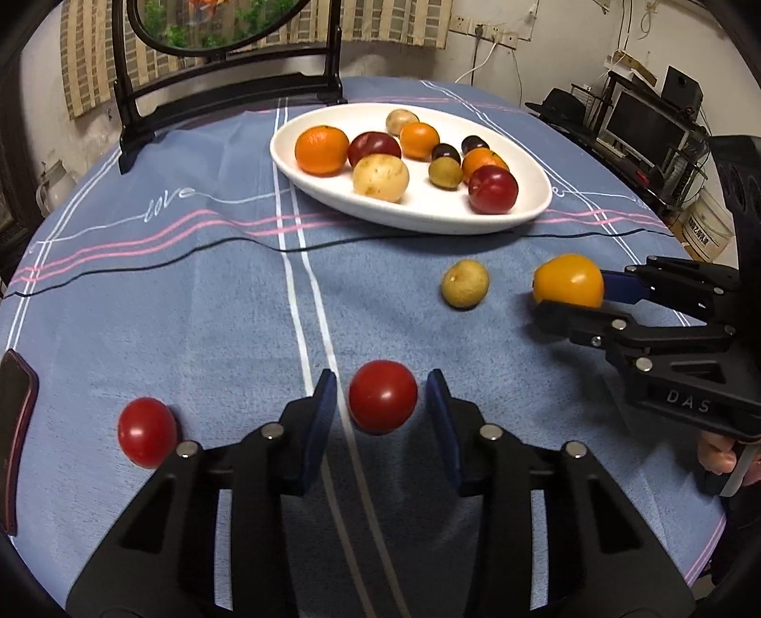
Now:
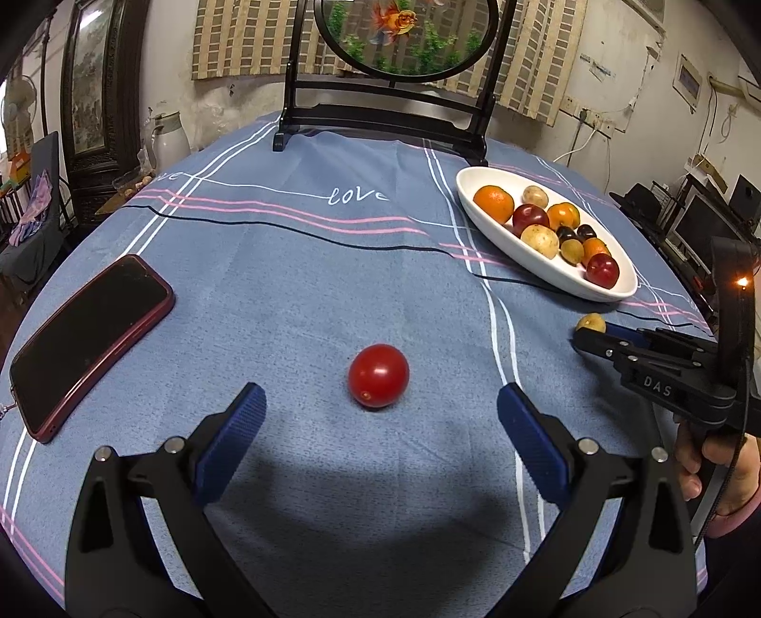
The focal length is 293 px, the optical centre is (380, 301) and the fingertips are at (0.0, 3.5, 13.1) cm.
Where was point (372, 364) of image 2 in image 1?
[129, 425]
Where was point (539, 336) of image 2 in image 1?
[377, 316]
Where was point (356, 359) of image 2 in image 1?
[119, 420]
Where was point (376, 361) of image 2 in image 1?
[133, 421]
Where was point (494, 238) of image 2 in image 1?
[312, 193]
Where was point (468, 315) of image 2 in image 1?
[264, 317]
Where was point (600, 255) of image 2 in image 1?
[484, 168]
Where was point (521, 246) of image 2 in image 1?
[333, 194]
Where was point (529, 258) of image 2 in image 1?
[352, 206]
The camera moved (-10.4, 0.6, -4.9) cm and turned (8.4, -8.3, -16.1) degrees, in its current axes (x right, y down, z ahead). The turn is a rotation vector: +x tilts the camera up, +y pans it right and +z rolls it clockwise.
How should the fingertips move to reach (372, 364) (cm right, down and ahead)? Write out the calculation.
Same point in image 1: (129, 425)
Lens distortion: too large to triangulate
Depth ≈ 13.5 cm
Right of the camera = (x - centre x) · depth / focal length = (372 - 380) · 13.5 / 293 = -0.4 cm
Down from the camera = (y - centre y) · depth / focal length = (364 - 301) · 13.5 / 293 = 2.9 cm
From the fingertips = (right, down, depth) - fingertips = (-0.4, 2.9, 13.5) - (0.0, 3.5, 13.1) = (-0.4, -0.6, 0.4) cm
If I closed now, would that point be between the fingertips? maybe
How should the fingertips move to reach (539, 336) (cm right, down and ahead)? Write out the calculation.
Same point in image 1: (377, 316)
Lens distortion: too large to triangulate
Depth ≈ 19.8 cm
Right of the camera ≈ 12.1 cm
Down from the camera ≈ 2.7 cm
From the fingertips = (right, down, depth) - fingertips = (12.1, 2.7, 19.8) - (0.0, 3.5, 13.1) = (12.1, -0.8, 6.7) cm
If I closed now, would that point be between the fingertips? no
